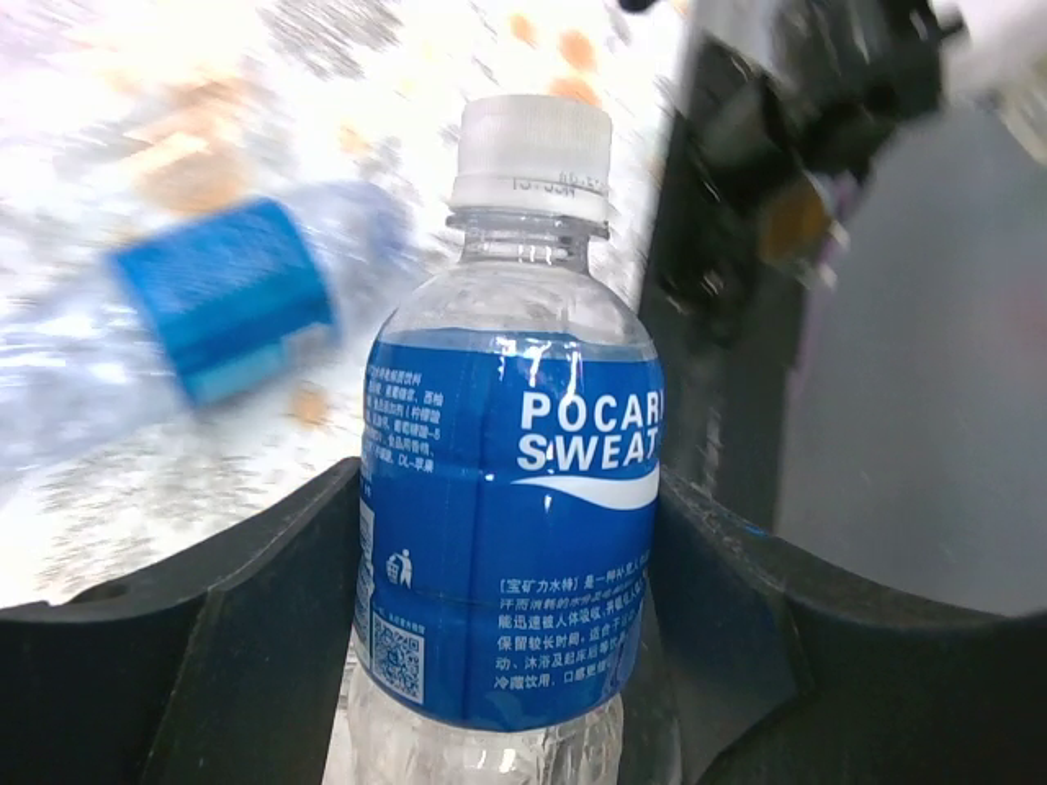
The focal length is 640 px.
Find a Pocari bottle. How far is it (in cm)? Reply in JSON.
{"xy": [514, 404], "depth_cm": 10.3}
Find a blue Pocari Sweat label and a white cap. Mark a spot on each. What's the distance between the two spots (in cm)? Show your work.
Blue Pocari Sweat label: pixel (507, 499), depth ≈ 10.5 cm
White cap: pixel (532, 151), depth ≈ 11.3 cm
Difference across the image ≈ 6.0 cm
Depth difference = 11.3 − 10.5 = 0.8 cm
Total distance = √(difference across the image² + depth difference²) = √(6.0² + 0.8²) = 6.1 cm
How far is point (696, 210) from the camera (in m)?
0.40
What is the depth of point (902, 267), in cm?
48.7
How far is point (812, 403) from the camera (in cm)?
41.6
